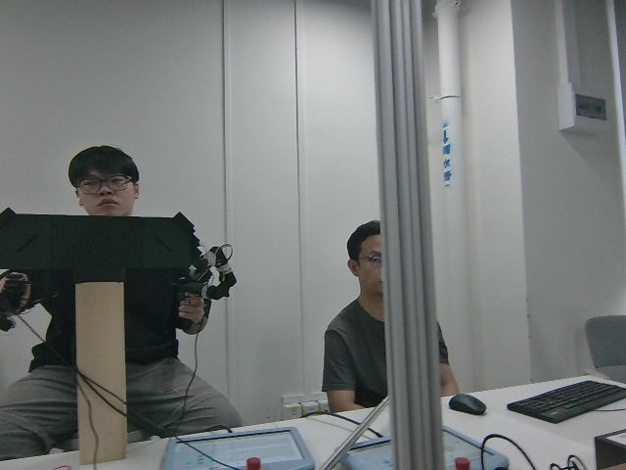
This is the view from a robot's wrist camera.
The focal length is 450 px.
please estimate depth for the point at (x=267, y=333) 2.48 m
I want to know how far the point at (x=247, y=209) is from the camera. 2.49 m
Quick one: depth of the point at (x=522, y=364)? 2.29 m
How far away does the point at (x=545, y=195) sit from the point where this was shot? 2.40 m
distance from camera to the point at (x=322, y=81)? 2.68 m
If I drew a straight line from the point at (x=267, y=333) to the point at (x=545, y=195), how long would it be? 1.66 m
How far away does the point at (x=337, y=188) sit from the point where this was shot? 2.66 m
